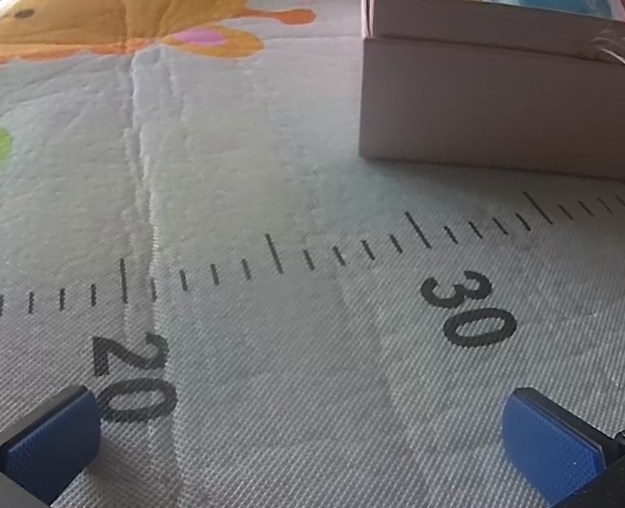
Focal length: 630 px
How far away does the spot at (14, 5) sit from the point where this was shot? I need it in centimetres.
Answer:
37.6 cm
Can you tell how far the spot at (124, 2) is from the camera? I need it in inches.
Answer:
14.9 in
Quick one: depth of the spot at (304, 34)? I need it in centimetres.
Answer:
35.2 cm
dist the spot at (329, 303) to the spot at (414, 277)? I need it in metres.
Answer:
0.029 m
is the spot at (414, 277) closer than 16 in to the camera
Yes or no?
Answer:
yes
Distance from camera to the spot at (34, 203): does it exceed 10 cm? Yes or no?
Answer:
yes
